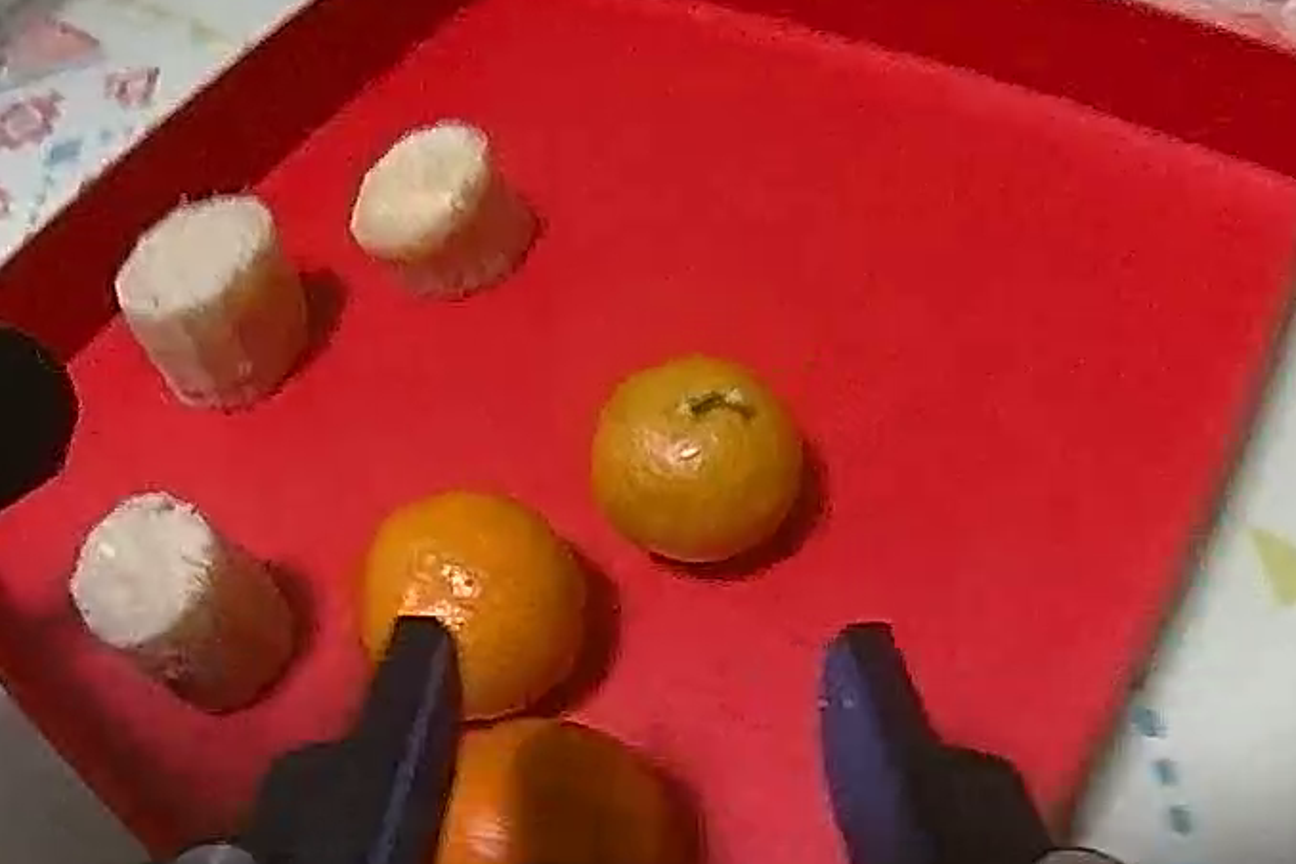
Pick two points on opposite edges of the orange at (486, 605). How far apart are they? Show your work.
Physical span: about 3.5 cm
Opposite edges: (377, 533), (573, 663)
Span in pixels = sqrt((573 - 377)^2 + (663 - 533)^2) = 235 px
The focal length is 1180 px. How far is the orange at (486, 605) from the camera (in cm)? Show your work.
Distance from the camera = focal length * physical span / span in pixels = 1180 * 3.5 / 235 = 17.6 cm
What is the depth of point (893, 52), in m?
0.271
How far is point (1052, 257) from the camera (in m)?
0.224
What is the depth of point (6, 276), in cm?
23.5
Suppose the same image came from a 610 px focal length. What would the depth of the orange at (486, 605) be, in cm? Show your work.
Distance from the camera = focal length * physical span / span in pixels = 610 * 3.5 / 235 = 9.1 cm
